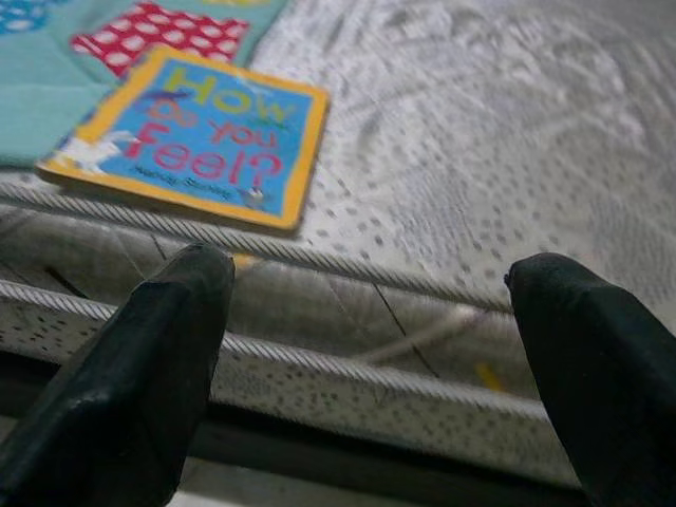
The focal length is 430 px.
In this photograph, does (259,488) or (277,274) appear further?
(259,488)

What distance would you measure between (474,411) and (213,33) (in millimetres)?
439

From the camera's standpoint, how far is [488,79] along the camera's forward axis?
48.4cm

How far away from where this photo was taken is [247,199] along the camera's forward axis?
0.971 ft

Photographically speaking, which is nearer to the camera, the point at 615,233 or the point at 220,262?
the point at 220,262

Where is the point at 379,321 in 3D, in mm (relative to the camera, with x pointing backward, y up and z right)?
(-280, -46, 27)

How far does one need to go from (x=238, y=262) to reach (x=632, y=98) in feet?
1.631

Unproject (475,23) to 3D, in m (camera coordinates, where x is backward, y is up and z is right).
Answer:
(-0.588, 0.313, 0.188)

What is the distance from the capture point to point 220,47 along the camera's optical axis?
1.424 ft

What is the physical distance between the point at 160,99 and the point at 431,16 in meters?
0.411

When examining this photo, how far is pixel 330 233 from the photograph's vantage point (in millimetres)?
299

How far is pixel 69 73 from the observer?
0.363m

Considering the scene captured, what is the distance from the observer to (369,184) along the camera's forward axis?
1.116ft

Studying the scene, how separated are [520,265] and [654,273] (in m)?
0.290

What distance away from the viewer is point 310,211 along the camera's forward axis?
31.1 centimetres

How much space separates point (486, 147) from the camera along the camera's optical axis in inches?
15.54

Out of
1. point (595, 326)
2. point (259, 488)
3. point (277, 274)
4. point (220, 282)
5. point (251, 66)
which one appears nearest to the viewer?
point (595, 326)

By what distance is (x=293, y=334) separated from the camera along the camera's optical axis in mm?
291

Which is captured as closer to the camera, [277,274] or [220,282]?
[220,282]

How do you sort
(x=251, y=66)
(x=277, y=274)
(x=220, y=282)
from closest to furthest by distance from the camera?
(x=220, y=282) → (x=277, y=274) → (x=251, y=66)

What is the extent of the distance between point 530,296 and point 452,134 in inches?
13.26

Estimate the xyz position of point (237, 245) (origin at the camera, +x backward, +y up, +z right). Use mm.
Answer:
(-277, 3, -66)

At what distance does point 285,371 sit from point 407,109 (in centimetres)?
27.1
